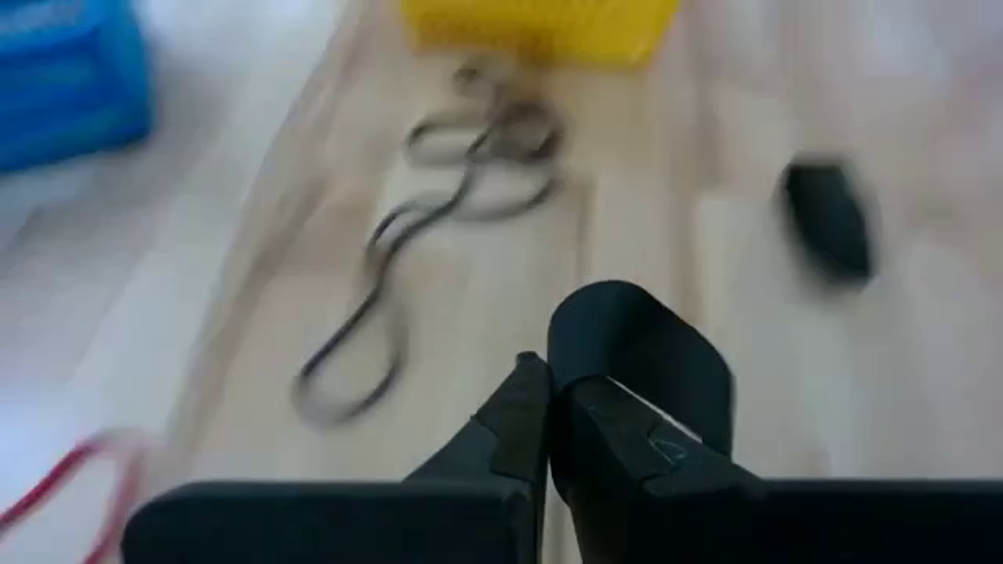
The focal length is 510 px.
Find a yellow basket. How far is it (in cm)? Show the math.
Position in the image: (597, 32)
Edge pixels: (412, 32), (662, 32)
Size in pixels = 662 − 412 = 250 px
True size ≈ 12.2 cm
Depth = focal length × true size ÷ size in pixels = 510 × 12.2 ÷ 250 = 24.9 cm
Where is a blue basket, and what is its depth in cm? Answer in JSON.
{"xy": [74, 69], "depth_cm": 19.1}
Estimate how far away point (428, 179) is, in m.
0.22
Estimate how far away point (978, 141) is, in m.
0.23
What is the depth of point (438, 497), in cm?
3.5
